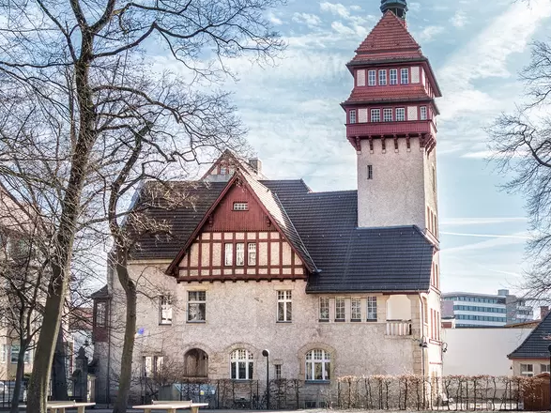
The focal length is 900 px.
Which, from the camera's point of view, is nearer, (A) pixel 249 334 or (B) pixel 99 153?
(B) pixel 99 153

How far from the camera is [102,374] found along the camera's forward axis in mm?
43780

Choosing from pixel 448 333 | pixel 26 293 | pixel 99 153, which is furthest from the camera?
pixel 448 333

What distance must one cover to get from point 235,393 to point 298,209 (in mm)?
10409

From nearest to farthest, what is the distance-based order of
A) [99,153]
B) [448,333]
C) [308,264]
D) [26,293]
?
[99,153] → [26,293] → [308,264] → [448,333]

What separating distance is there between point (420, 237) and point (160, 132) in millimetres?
27422

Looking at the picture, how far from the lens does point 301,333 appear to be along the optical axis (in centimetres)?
4080

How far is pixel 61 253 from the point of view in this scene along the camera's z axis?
15.1m

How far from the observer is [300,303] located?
4105 cm

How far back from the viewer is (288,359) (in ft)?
134

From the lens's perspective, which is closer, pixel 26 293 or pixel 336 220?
pixel 26 293

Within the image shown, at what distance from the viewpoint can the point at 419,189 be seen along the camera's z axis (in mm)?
43447

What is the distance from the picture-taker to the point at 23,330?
31.5 meters

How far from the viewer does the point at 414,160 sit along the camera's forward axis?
43668mm

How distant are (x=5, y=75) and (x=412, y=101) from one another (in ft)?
113

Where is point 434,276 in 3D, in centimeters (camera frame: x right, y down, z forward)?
(771, 340, 4331)

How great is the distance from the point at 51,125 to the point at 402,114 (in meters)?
33.8

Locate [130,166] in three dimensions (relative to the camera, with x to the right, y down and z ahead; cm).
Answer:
(-329, -91, 2075)

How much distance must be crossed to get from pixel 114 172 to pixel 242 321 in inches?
977

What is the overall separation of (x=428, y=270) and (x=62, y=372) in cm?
1621

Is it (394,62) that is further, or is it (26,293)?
(394,62)

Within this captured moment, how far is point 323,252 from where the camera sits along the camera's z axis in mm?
42523

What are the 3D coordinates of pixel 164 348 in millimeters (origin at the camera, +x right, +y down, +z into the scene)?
(-5160, 6645, 42441)
